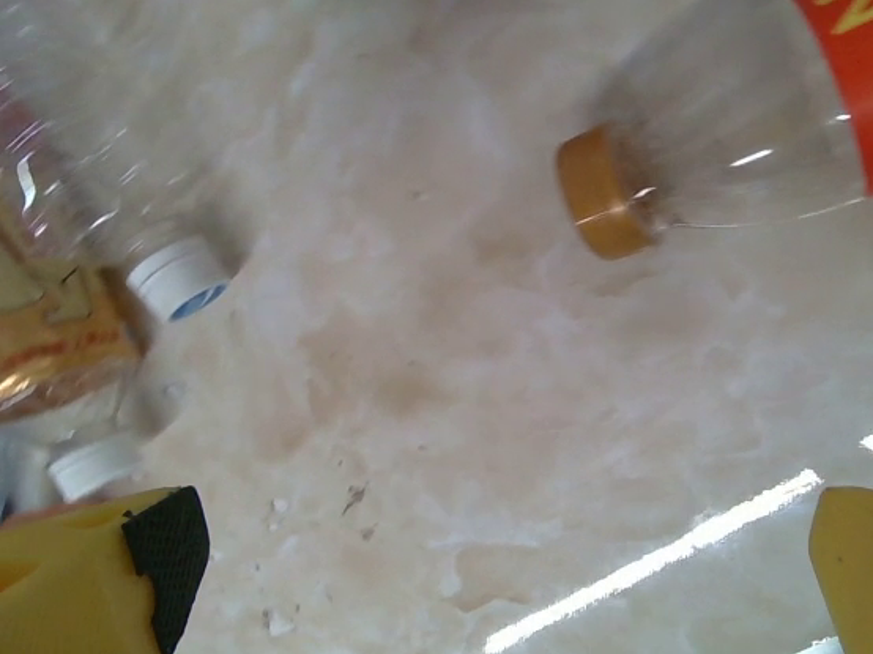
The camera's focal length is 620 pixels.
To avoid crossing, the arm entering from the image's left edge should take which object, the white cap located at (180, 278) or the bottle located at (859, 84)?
the white cap
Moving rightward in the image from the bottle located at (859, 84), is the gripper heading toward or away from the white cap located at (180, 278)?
away from
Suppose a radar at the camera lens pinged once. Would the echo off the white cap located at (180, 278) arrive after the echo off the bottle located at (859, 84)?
yes
